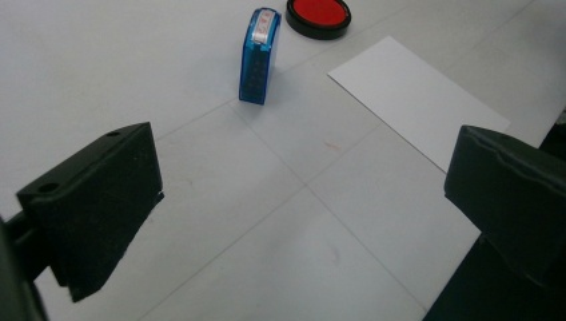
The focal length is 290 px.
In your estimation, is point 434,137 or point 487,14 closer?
point 434,137

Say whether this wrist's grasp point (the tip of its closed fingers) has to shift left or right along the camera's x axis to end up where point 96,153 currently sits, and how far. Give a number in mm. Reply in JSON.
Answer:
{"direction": "left", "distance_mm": 49}

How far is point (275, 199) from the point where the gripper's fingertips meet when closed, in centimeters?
9.3

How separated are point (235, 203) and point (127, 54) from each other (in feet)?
0.53

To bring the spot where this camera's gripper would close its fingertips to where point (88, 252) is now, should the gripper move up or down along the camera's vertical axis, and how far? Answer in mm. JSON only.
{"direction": "down", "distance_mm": 24}

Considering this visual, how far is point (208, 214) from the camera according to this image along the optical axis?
0.598 feet

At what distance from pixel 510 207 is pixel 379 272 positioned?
0.417 feet

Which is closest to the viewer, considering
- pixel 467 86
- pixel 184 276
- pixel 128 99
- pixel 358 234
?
pixel 184 276

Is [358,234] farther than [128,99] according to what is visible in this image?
No

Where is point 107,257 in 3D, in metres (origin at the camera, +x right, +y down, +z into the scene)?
(-0.041, 0.023, 0.068)

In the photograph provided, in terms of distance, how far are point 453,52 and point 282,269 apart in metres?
0.30

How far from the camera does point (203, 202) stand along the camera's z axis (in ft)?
0.61

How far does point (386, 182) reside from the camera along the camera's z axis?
0.22m

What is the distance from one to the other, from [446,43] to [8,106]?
0.41 m

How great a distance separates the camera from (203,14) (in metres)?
0.28

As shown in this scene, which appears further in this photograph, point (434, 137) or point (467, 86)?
point (467, 86)

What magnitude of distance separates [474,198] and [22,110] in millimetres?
266

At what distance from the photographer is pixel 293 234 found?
18.5 centimetres

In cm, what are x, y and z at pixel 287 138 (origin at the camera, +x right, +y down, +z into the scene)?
(0.3, -1.7, 22.2)

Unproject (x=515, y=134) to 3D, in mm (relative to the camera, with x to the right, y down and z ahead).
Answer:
(215, -24, 265)

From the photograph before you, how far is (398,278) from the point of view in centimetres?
18.1

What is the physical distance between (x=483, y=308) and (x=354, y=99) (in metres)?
0.18

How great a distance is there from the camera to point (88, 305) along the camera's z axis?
14.8cm

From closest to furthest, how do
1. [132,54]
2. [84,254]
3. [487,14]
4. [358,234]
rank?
1. [84,254]
2. [358,234]
3. [132,54]
4. [487,14]

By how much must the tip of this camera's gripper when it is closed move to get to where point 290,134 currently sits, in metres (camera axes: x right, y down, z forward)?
(0.001, -0.016, 0.117)

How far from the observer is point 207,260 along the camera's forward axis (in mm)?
169

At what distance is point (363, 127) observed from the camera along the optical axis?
0.788 ft
